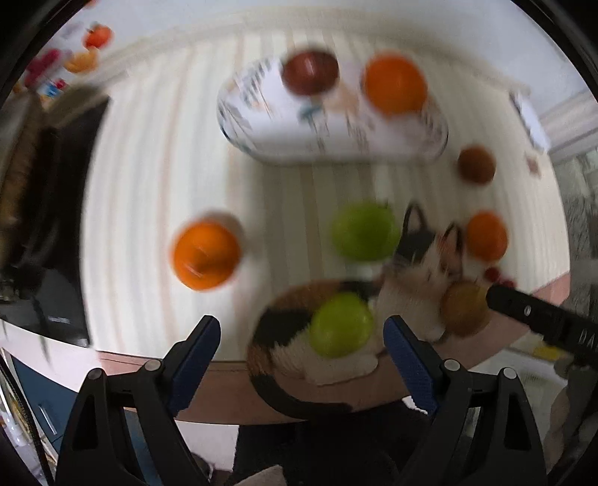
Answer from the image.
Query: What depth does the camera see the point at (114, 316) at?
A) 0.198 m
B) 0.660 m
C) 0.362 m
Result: A)
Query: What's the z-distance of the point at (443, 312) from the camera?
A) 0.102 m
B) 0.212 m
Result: B)
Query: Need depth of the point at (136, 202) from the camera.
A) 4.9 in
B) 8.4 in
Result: B)
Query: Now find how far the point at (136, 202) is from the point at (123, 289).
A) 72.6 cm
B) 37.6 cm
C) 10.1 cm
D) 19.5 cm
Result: C)
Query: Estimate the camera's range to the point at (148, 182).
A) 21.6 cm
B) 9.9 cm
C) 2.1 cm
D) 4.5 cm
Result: A)
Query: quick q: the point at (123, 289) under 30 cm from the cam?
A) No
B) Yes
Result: B)
